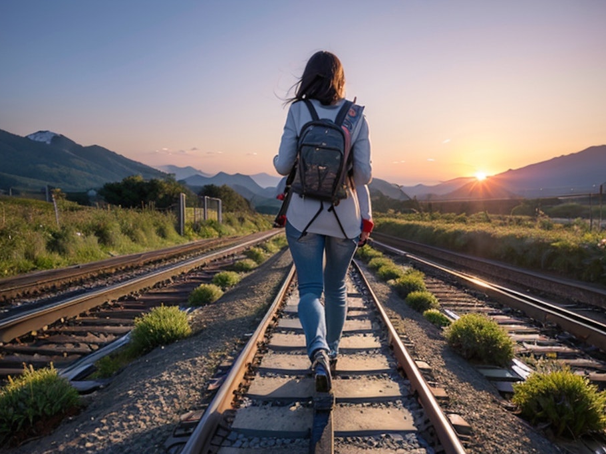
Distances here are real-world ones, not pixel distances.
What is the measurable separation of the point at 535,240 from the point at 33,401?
1370 cm

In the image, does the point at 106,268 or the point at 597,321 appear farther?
the point at 106,268

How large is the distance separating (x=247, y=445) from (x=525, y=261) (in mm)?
12825

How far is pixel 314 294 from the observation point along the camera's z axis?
106 inches

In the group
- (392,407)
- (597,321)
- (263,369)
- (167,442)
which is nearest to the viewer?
(167,442)

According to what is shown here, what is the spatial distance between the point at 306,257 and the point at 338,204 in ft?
1.34

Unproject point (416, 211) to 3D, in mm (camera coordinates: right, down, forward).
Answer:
(13184, -1875, 48250)

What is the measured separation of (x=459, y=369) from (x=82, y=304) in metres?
4.97

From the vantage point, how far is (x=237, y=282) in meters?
8.82

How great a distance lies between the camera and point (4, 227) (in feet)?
32.4

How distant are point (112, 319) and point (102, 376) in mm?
1807

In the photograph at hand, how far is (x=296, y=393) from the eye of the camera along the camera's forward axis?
2953 mm

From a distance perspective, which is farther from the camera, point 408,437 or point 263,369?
point 263,369

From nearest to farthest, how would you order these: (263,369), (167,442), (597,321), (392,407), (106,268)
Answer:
(167,442) → (392,407) → (263,369) → (597,321) → (106,268)

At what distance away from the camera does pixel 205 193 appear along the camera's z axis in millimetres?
62473

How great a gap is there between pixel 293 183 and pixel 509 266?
12002 mm

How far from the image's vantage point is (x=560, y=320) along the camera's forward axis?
17.8ft

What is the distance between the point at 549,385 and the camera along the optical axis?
2955mm

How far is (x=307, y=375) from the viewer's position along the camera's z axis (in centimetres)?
333

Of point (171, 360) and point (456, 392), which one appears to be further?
point (171, 360)

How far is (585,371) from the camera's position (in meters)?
3.93

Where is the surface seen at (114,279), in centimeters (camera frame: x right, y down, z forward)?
(-417, 116, 889)

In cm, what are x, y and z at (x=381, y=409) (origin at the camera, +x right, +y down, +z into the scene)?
(52, 122, 275)
